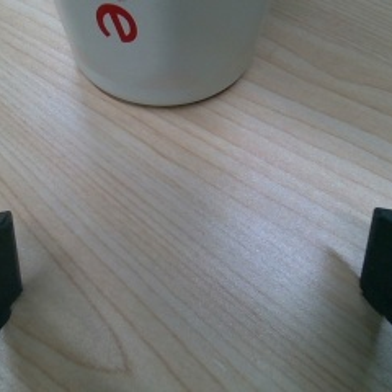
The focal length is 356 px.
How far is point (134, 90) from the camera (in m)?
0.112
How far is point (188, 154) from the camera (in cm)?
11.2
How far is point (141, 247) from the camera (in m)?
0.098
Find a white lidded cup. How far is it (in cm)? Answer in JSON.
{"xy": [165, 45], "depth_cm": 9.5}
